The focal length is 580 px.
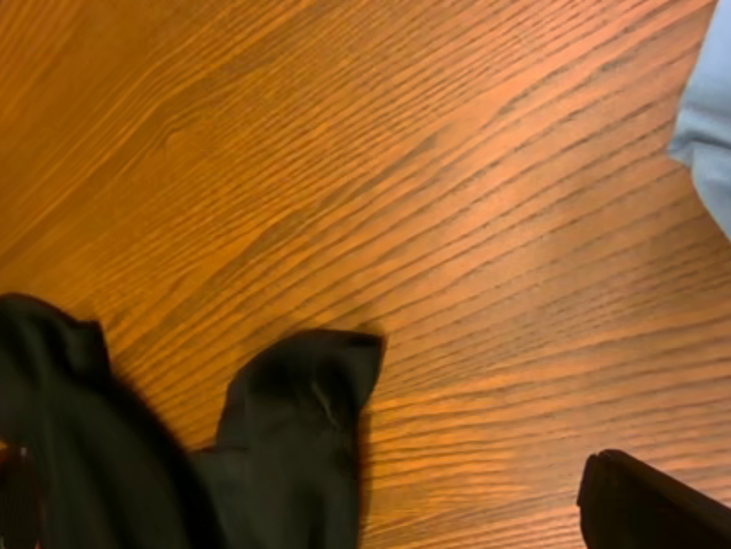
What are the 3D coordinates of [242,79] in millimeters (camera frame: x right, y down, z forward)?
(-72, -113, 326)

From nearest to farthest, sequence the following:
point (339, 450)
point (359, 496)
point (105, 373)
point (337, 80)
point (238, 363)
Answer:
point (337, 80)
point (339, 450)
point (359, 496)
point (238, 363)
point (105, 373)

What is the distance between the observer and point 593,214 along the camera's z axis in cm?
26.8

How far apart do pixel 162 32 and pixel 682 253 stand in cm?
30.6

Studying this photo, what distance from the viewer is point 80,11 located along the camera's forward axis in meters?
0.36

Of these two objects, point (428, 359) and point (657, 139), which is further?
point (428, 359)

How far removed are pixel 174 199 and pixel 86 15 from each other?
0.14 meters

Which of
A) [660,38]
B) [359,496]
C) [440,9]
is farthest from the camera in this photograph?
[359,496]

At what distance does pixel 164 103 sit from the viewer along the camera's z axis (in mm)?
354

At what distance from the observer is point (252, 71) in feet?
1.06

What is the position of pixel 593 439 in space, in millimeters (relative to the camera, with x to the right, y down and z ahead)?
(110, 80, 292)

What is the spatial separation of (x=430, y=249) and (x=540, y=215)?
0.06 m

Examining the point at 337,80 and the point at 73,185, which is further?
the point at 73,185

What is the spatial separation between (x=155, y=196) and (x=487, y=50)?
0.751 ft

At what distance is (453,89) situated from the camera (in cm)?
28.0

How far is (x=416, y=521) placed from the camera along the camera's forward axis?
1.139ft

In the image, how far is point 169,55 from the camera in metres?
0.34

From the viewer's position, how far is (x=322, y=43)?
301 millimetres

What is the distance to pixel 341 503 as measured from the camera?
34.7 cm

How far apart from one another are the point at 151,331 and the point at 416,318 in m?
0.20

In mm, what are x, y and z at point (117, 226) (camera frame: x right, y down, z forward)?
(-177, -34, 396)

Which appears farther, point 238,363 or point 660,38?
point 238,363

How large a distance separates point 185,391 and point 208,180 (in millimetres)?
156
